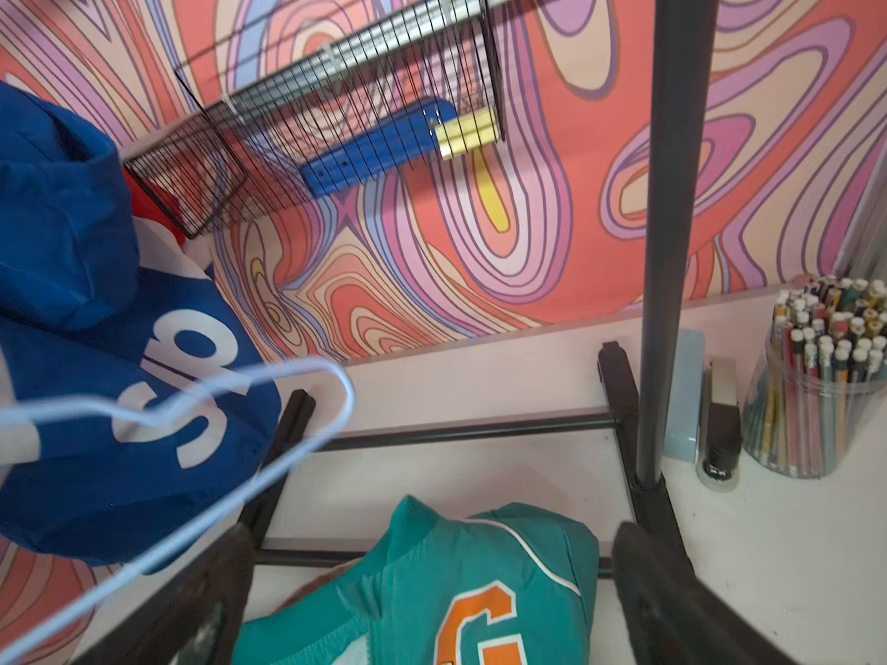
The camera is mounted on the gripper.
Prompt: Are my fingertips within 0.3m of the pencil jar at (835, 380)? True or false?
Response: False.

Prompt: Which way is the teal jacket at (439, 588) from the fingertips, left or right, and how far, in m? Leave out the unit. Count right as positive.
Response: +0.002

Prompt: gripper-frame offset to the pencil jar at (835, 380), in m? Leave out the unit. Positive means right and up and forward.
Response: [+0.325, -0.080, +0.195]

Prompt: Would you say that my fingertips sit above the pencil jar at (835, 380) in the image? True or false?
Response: False.

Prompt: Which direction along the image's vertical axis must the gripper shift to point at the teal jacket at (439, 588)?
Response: down

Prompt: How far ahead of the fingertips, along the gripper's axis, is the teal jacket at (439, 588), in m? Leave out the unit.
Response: 0.091

